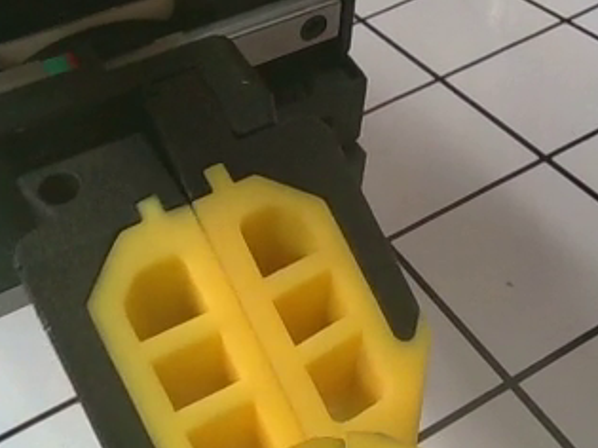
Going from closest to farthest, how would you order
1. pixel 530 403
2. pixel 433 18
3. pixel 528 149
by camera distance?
1. pixel 530 403
2. pixel 528 149
3. pixel 433 18

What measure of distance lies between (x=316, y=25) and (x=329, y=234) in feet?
0.172

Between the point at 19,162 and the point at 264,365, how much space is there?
0.053m

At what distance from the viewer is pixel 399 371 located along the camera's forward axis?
113 mm

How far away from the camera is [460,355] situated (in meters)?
0.316

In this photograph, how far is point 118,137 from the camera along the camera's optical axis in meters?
0.128

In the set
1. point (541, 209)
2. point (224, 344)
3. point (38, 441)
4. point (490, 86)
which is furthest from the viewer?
point (490, 86)

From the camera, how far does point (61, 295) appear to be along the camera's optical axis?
0.109 meters

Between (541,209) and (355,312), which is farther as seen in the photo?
(541,209)

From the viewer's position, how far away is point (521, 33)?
0.482 m

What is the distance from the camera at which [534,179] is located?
0.383m

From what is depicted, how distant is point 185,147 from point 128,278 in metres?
0.023

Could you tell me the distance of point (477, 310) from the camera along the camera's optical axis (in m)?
0.331

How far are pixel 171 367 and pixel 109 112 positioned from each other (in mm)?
44

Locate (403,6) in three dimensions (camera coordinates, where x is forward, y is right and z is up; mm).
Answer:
(536, 76, 158)

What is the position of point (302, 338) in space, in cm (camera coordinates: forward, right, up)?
(12.0, 0.1, -1.8)

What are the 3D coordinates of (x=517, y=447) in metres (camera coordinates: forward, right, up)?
(0.282, 0.083, -0.084)

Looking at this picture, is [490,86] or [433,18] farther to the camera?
[433,18]

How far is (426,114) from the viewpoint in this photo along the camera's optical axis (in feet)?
1.441

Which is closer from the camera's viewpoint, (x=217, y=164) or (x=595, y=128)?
(x=217, y=164)

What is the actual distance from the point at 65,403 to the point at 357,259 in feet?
0.852

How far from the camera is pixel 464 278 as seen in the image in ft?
1.134

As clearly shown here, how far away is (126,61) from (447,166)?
0.966 feet
